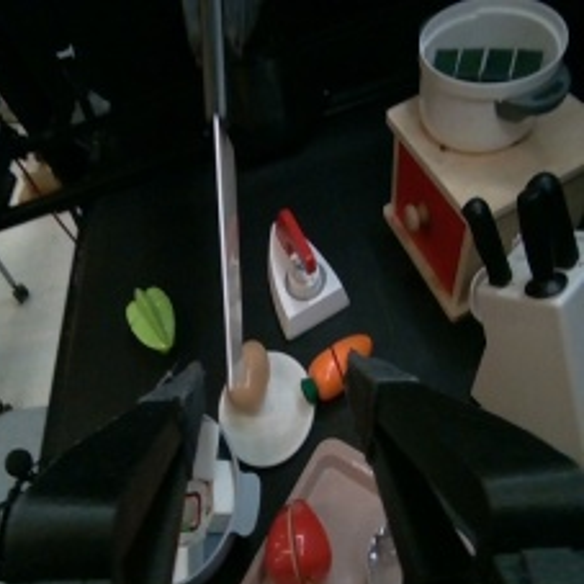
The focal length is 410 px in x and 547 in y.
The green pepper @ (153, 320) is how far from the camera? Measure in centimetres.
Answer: The camera is 47.1 cm from the green pepper @ (153, 320).
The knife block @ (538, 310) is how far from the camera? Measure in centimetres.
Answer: The camera is 27.4 cm from the knife block @ (538, 310).
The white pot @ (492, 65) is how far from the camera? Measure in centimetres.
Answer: The camera is 36.5 cm from the white pot @ (492, 65).
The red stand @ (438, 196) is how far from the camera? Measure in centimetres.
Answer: The camera is 38.8 cm from the red stand @ (438, 196).
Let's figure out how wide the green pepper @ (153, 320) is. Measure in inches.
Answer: The green pepper @ (153, 320): about 2.3 in.
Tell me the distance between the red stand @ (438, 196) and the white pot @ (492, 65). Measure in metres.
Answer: My estimate is 0.096 m.
